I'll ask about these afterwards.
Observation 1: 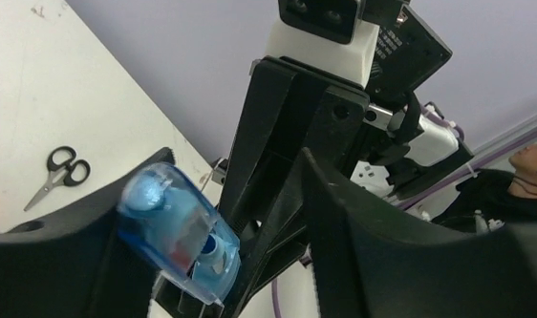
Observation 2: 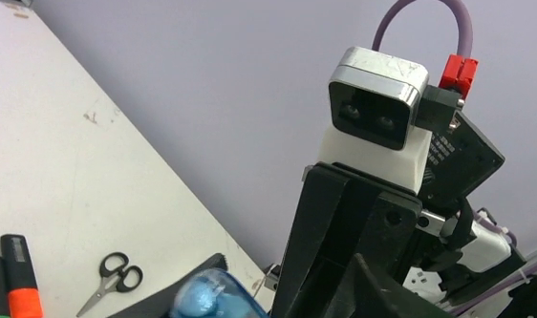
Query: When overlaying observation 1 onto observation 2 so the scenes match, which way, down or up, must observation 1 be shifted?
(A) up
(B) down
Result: (B)
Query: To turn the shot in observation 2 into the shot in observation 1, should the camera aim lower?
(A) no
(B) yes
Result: (B)
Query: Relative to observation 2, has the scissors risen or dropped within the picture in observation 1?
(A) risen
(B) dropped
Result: (A)
